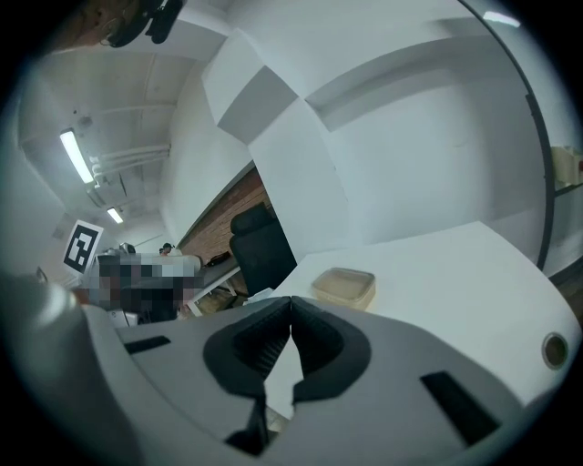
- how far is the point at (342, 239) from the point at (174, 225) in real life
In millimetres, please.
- Approximately 3605 mm.
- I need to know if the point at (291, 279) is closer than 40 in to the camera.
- yes
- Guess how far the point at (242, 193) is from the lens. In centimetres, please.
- 115.7 cm.
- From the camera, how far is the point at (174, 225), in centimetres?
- I'd say 265.1 cm.
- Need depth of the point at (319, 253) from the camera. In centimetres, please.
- Around 68.0 cm.
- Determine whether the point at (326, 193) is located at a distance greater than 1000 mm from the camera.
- no
